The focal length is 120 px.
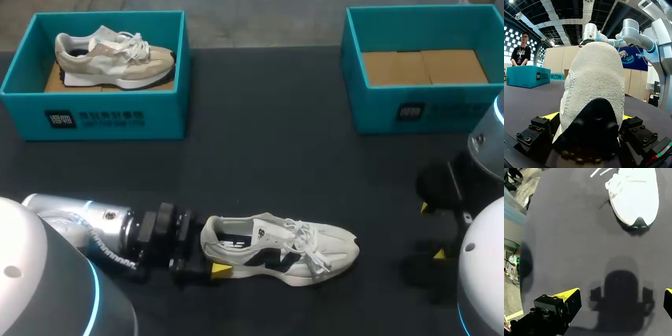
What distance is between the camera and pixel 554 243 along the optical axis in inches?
11.05

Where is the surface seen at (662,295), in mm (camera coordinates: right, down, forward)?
(145, 92, 192)

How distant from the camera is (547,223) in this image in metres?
0.298

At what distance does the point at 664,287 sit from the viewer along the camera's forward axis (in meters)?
0.193

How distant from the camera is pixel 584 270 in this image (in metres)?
0.249

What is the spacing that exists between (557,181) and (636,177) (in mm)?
260

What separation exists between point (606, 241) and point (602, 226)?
35mm

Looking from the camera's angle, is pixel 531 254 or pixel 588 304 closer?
pixel 588 304

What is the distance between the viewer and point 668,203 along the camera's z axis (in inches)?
8.34

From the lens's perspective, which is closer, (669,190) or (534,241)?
(669,190)

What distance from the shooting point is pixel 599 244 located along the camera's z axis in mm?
246

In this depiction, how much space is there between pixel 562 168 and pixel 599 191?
7.77 inches

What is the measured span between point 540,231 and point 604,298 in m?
0.234

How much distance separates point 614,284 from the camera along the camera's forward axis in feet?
0.741

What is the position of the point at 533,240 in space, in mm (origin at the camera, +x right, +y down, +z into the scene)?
(-158, -31, 305)

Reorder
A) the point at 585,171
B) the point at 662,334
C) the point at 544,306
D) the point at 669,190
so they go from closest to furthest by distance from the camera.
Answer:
the point at 544,306 < the point at 662,334 < the point at 669,190 < the point at 585,171

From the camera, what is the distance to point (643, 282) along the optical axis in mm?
209

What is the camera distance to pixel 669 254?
199 mm

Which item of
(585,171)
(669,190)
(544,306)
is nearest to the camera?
(544,306)

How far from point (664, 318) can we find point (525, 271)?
1.211 feet

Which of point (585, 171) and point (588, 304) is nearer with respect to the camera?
point (588, 304)

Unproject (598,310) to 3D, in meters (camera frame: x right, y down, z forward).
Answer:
(0.015, 0.125, 0.228)

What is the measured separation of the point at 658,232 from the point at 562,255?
0.220m
